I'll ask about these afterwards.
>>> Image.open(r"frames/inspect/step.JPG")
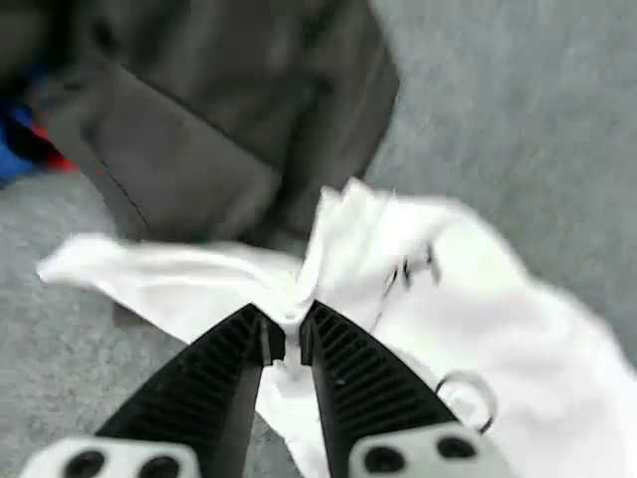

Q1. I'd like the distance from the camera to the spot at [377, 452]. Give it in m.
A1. 0.072

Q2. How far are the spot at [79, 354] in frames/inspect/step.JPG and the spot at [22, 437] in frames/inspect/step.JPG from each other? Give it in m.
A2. 0.045

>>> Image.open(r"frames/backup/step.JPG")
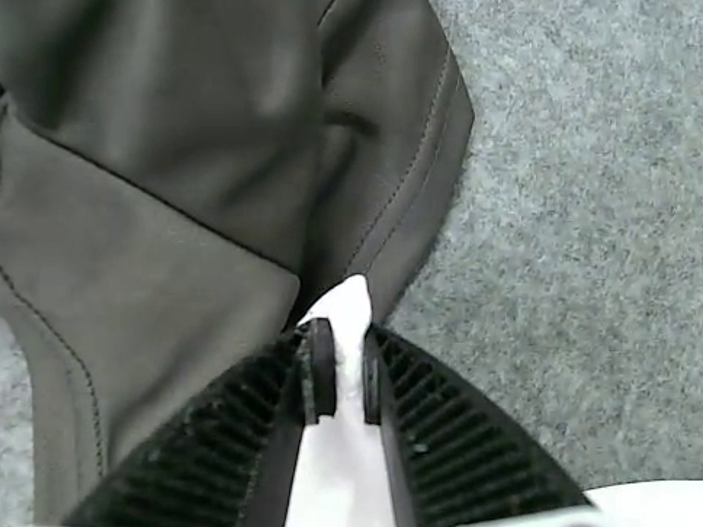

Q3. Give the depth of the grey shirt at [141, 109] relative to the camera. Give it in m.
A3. 0.126

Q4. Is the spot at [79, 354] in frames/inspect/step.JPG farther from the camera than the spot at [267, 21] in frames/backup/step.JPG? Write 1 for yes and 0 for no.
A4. 1

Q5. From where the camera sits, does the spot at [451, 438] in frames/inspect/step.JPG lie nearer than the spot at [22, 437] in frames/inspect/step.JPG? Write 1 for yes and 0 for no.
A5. 1

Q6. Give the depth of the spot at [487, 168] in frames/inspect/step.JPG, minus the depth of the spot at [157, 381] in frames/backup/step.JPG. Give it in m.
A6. 0.045

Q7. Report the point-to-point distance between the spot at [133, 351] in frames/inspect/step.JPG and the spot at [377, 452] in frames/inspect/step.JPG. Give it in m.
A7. 0.156

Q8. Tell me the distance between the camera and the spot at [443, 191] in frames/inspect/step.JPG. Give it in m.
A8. 0.216

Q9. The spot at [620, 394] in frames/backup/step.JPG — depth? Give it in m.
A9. 0.211

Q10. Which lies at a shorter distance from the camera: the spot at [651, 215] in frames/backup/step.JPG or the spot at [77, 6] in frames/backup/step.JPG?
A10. spot at [77, 6] in frames/backup/step.JPG

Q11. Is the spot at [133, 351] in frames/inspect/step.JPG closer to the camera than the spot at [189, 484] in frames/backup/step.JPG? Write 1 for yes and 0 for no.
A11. 0

